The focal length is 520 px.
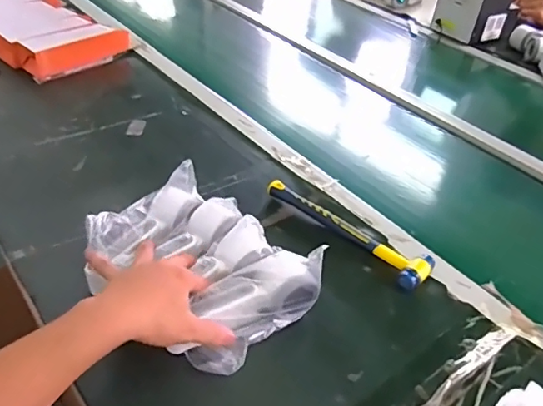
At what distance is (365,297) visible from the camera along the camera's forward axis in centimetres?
60.0

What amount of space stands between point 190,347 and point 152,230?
150mm

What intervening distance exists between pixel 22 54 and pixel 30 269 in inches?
21.22

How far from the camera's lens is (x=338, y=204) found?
0.735 m

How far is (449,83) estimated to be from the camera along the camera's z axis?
1347 mm

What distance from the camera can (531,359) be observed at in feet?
1.729

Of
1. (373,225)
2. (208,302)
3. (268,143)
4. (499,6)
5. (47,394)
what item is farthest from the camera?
(499,6)

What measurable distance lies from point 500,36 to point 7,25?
44.86 inches

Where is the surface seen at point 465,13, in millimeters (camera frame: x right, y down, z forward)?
(471, -459, 1251)

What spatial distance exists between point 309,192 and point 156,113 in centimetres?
32.9

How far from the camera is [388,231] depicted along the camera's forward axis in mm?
699

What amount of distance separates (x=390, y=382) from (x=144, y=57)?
846 mm

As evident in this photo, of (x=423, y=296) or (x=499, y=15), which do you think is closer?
(x=423, y=296)

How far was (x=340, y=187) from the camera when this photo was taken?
0.782 meters

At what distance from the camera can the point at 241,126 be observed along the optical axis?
886mm

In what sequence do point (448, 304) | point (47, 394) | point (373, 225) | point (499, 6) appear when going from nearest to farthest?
point (47, 394) → point (448, 304) → point (373, 225) → point (499, 6)

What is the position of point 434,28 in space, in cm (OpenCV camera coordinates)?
(41.6, -44.6, 132.0)

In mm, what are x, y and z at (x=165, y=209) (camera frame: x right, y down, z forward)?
(-127, 7, 619)

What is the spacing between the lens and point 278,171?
2.603 feet

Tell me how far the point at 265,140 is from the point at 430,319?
1.334 feet

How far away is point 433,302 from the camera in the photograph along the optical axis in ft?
1.967

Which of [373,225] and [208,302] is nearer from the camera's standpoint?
[208,302]

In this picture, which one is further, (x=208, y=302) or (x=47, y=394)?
(x=208, y=302)
